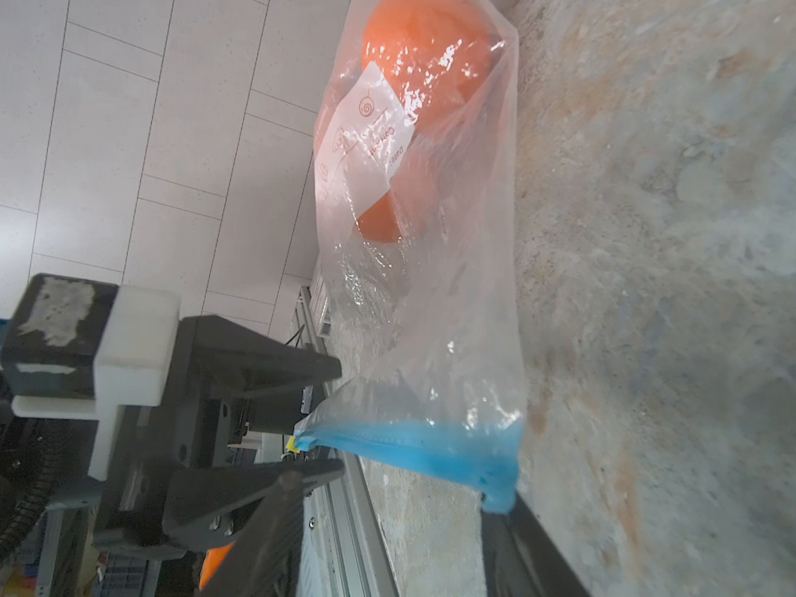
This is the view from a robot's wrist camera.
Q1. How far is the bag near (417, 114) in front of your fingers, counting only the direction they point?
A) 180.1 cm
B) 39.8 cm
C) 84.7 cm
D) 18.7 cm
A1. D) 18.7 cm

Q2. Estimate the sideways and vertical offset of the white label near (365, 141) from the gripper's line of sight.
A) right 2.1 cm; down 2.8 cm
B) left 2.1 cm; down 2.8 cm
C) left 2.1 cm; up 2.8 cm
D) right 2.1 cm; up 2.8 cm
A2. C) left 2.1 cm; up 2.8 cm

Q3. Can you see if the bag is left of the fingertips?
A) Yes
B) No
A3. B) No

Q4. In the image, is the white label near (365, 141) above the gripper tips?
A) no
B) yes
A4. B) yes

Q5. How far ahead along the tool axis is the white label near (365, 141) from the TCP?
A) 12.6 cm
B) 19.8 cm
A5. B) 19.8 cm

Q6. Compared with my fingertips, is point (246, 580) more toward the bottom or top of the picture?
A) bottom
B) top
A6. A) bottom

